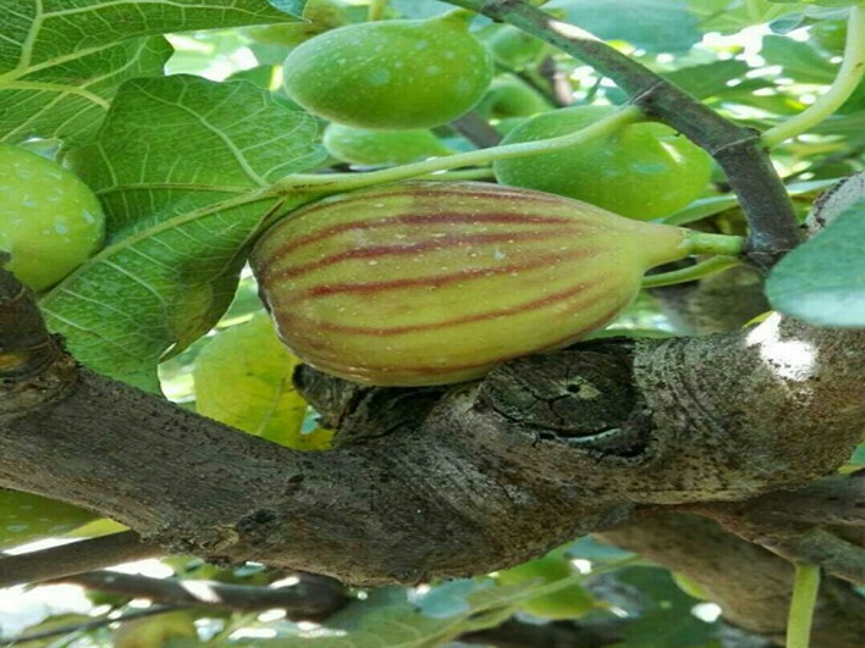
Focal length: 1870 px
Operator: the unripe fig located at (450, 277), width
Robot: About 32 millimeters.
Operator: How much does the fig stem located at (459, 157) measure along its longest side?
Robot: I'd guess 64 millimeters.
Operator: Report the depth value at the unripe fig located at (450, 277).
Robot: Approximately 297 millimeters.
Operator: What's the camera's distance to the green fig located at (609, 163)?
Robot: 330 millimeters, roughly.
Operator: What's the span of the unripe fig located at (450, 277) along its longest direction?
Robot: 69 millimeters.
